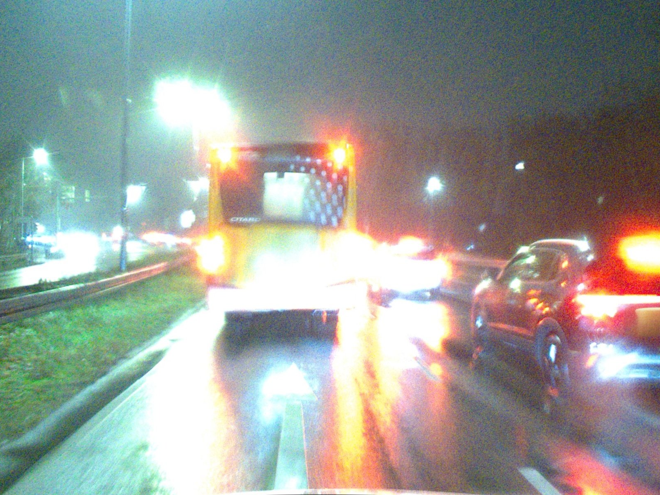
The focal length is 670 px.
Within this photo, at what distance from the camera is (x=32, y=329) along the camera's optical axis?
8607 millimetres

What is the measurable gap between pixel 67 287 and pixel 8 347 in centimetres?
335

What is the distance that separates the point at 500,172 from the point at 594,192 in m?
19.8

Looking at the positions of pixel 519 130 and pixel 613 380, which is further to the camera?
pixel 519 130

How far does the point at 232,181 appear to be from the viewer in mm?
10624

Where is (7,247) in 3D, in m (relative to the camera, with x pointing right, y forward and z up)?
(-21.07, 43.18, 0.00)

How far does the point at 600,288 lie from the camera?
620 cm

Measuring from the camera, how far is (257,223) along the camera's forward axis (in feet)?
35.1

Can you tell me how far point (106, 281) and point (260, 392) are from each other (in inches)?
166

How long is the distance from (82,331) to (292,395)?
11.0 ft

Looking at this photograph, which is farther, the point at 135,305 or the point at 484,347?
the point at 135,305

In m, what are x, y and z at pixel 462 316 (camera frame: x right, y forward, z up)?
(2.75, 13.94, -1.37)

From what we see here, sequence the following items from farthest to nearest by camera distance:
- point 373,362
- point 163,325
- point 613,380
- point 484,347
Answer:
point 163,325 → point 484,347 → point 373,362 → point 613,380

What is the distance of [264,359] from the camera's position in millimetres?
10688

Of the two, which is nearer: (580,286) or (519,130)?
(580,286)

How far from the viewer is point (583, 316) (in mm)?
6239

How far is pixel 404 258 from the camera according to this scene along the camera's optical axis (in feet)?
59.4

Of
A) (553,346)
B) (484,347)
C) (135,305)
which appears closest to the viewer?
(553,346)

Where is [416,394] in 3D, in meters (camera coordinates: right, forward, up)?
(0.90, 6.89, -1.44)

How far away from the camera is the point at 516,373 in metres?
7.96

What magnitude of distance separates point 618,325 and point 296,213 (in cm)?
575

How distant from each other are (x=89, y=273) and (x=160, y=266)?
25.5 feet

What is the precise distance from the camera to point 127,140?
15.7 metres
